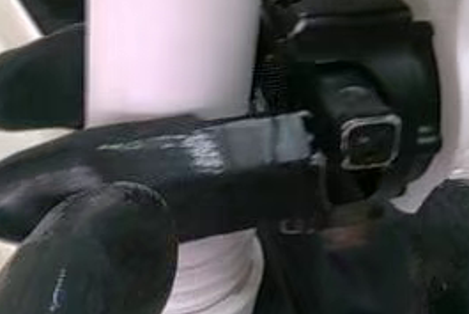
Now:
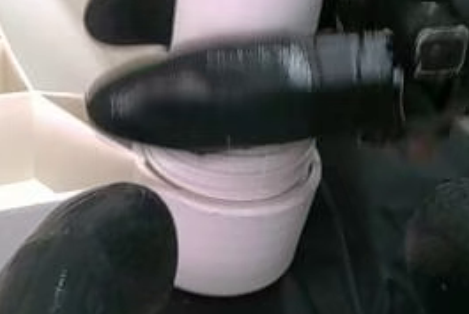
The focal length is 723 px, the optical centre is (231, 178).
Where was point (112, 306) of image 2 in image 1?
on the gripper
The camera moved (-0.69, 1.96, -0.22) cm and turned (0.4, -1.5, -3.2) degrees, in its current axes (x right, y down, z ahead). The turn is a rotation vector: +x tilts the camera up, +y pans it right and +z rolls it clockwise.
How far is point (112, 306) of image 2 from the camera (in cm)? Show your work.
Same point in image 1: it moves with the camera, so can't triangulate
Depth: about 7.5 cm
